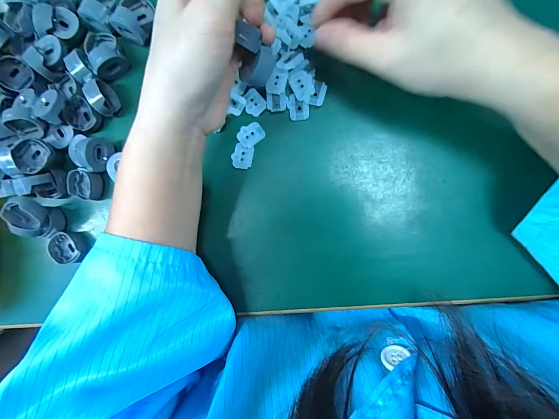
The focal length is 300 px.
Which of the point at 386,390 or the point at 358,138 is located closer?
the point at 386,390

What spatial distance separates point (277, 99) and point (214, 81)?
0.089 metres

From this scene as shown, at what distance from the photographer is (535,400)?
149mm

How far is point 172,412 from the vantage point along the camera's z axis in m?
0.192

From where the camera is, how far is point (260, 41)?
20.3 cm

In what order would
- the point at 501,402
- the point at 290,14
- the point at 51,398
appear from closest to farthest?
the point at 501,402, the point at 51,398, the point at 290,14

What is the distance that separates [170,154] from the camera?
0.177 meters

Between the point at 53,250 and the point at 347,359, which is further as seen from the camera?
the point at 53,250

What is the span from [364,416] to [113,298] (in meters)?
0.162

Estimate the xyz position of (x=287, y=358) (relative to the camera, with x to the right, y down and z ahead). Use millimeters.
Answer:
(6, 114, 226)

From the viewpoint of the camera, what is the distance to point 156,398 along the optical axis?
0.608 feet

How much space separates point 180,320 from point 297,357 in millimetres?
93

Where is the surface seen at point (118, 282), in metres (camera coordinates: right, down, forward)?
(-0.098, 0.045, 0.180)

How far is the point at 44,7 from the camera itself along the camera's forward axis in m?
0.252

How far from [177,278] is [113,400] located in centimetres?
7.3

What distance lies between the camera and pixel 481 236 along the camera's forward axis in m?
0.238

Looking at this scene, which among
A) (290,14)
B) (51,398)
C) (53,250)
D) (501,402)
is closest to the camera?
(501,402)

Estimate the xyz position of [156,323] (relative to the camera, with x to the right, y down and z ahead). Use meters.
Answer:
(-0.083, 0.077, 0.200)

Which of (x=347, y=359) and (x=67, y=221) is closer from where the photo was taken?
(x=347, y=359)

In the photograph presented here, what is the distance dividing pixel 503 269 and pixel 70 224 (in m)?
0.376

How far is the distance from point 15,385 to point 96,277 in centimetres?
7.0

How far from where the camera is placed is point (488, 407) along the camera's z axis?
0.521 ft

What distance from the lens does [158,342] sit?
0.670 ft
